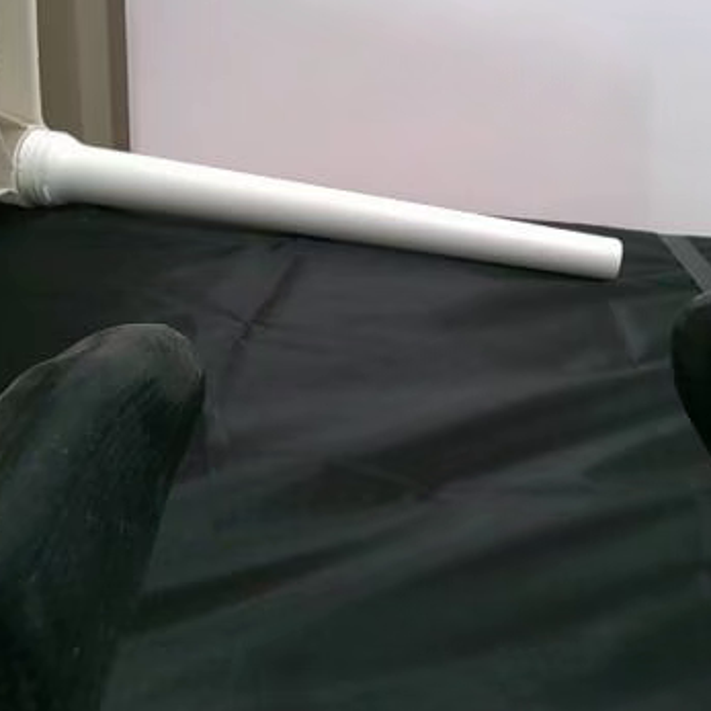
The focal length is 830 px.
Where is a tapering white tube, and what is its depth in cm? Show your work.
Location: (60, 173)
Edges: (16, 161), (615, 276)
Span in pixels = sqrt((615 - 16)**2 + (276 - 161)**2) = 610 px
True span ~ 39.0 cm
Depth = focal length * true span / span in pixels = 830 * 39.0 / 610 = 53.1 cm
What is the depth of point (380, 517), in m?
0.28
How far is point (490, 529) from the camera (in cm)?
27.9
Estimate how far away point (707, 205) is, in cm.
73.1
